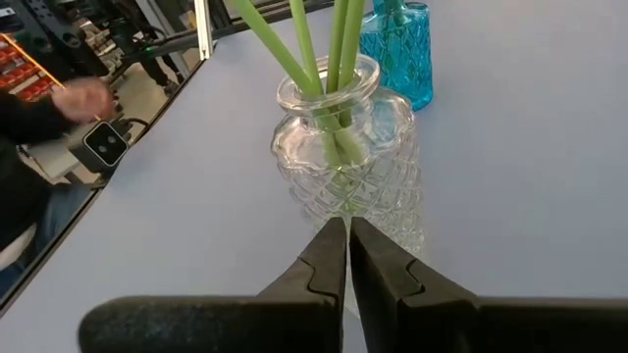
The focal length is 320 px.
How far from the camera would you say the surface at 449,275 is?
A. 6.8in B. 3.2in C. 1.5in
A
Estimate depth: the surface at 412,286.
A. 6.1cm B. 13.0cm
A
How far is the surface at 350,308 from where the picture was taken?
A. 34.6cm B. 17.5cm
B
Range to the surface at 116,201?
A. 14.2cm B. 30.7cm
B
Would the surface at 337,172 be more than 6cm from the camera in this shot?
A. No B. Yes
B
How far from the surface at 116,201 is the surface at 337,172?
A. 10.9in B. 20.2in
A
